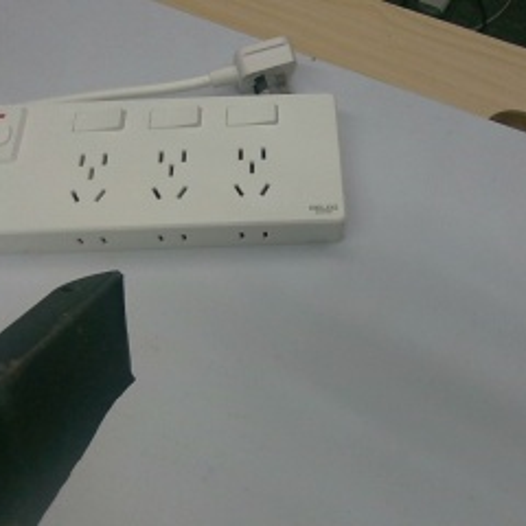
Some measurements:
If the picture were mirrored top-to-bottom, would the white plug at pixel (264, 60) then sit nearer the top edge than the power strip?
a) no b) yes
-> a
Is the power strip lost if only the left half of the frame is kept?
a) no b) yes
-> a
Pushing the white plug in a straight line until it touches the power strip: which way does the white plug travel in the camera's view, right or left?
a) left b) right
-> a
Is the power strip less likely than the white plug to fit entirely within the robot hand?
a) yes b) no
-> a
Held at the same distance in front of a wrist camera, which would block less of the view, the power strip or the white plug?
a) the power strip b) the white plug
-> b
Scanning the photo bottom row first and moving up, which gets encountered later, the power strip or the white plug?
a) the white plug b) the power strip
-> a
